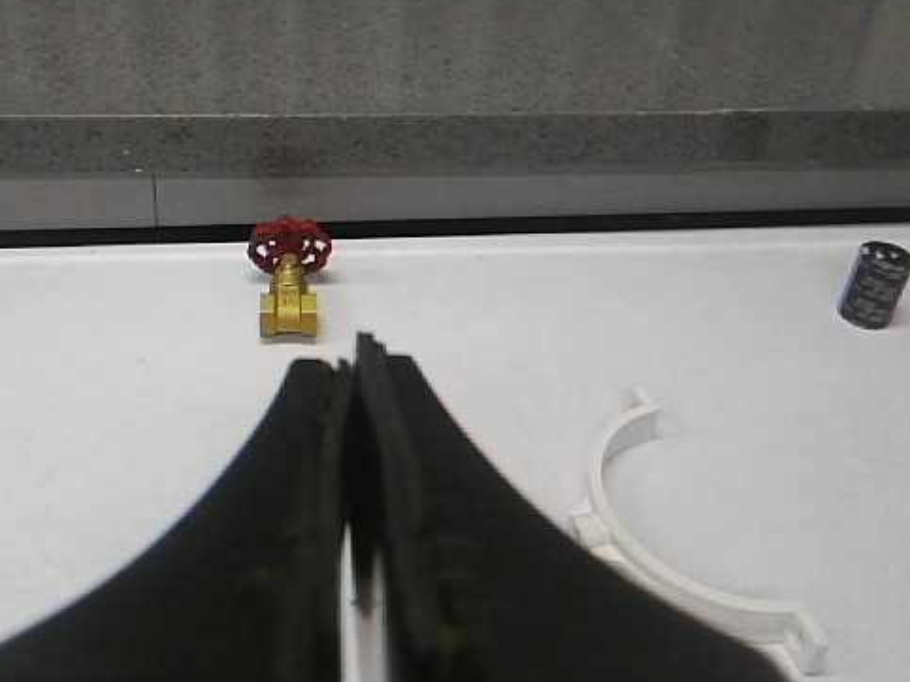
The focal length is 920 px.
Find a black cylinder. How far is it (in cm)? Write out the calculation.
Pixel: (880, 274)
Endpoints: (859, 326), (892, 244)
Apparent size = √((892 − 859)² + (326 − 244)²) = 88 px
True size ≈ 5.3 cm
Distance = focal length × true size / apparent size = 920 × 5.3 / 88 = 55.4 cm
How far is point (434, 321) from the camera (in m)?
0.55
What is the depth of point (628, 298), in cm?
57.4
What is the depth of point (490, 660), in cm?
6.0
